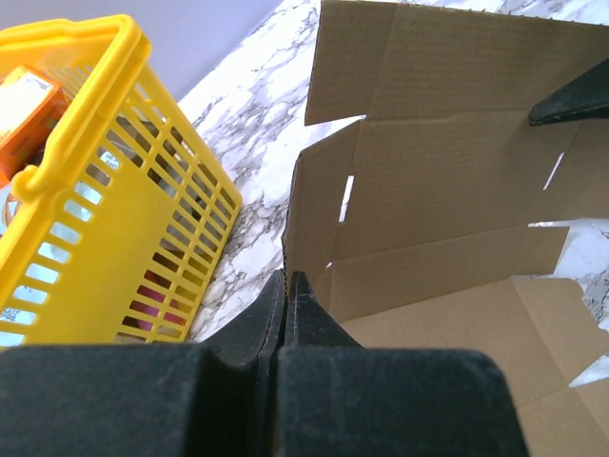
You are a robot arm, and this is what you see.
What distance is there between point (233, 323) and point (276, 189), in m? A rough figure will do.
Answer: 0.39 m
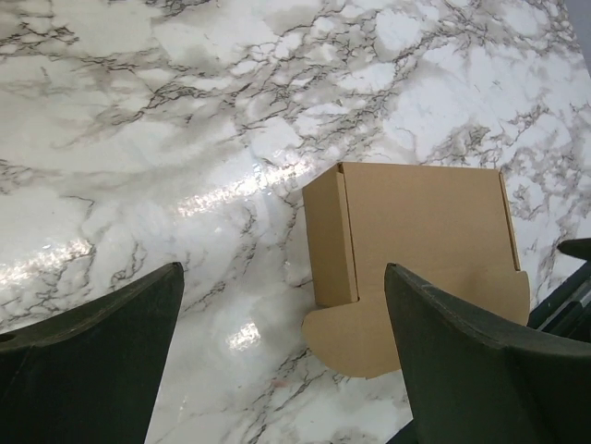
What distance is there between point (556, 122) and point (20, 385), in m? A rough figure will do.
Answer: 0.60 m
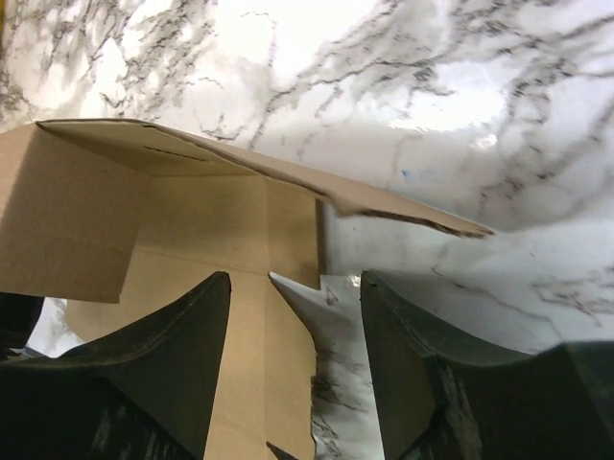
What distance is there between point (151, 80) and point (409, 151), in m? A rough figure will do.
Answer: 0.17 m
